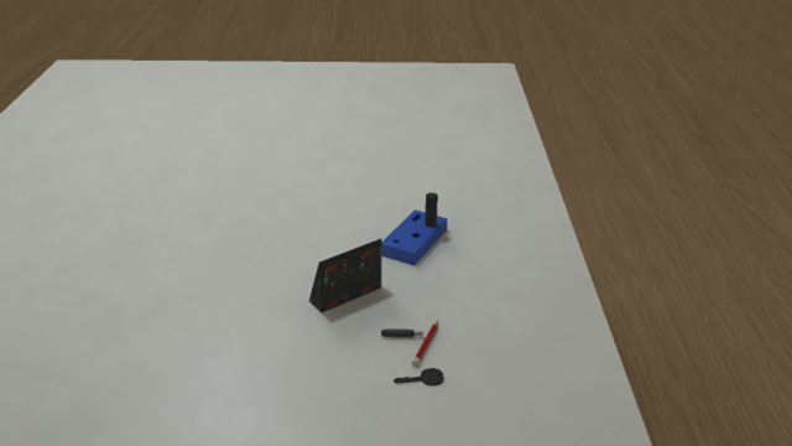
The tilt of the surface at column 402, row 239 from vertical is 89°.
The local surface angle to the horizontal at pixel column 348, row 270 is 90°.
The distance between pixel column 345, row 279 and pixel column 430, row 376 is 18.0 centimeters.
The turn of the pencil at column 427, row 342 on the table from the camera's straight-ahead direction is 20°.
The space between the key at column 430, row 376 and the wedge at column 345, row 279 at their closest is 15.6 centimeters.
